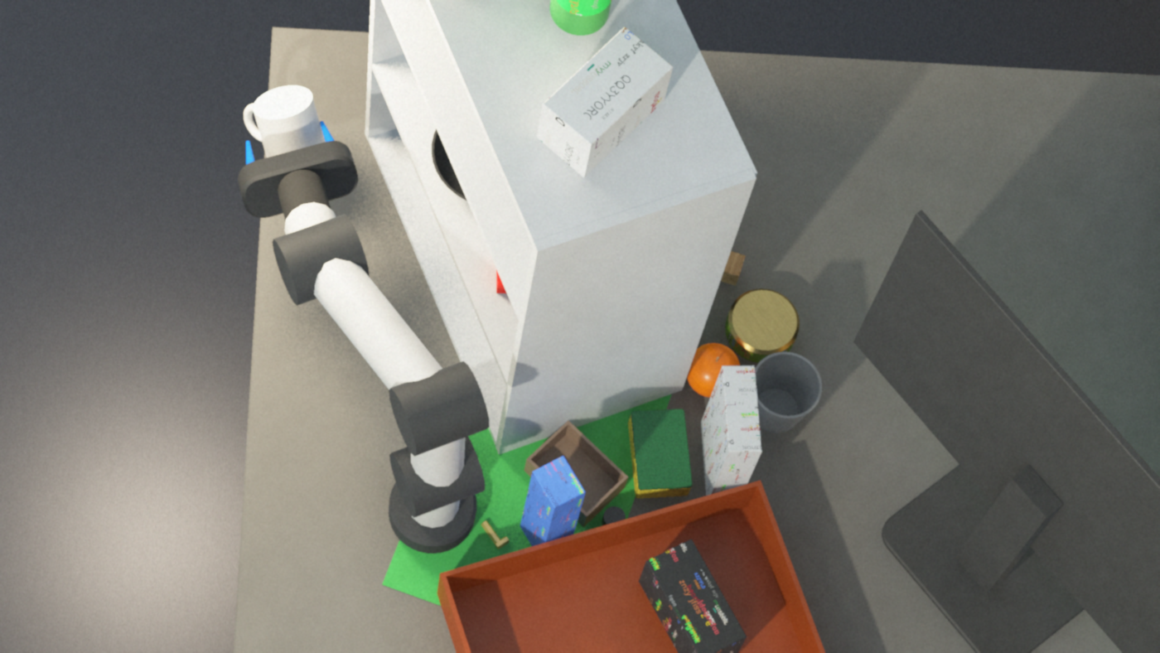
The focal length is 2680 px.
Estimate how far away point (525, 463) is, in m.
3.072
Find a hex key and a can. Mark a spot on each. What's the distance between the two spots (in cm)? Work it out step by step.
Hex key: at (495, 536), depth ≈ 305.2 cm
Can: at (761, 324), depth ≈ 315.7 cm
Offset in the image plane ≈ 39.3 cm
Depth offset = 315.7 - 305.2 = 10.5 cm
Distance = √(offset in the image plane² + depth offset²) = √(39.3² + 10.5²) = 40.7 cm
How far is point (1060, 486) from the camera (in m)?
2.825
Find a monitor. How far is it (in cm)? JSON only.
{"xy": [1012, 464], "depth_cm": 289.1}
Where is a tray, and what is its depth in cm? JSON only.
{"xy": [585, 466], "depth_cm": 309.9}
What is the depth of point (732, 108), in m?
3.305
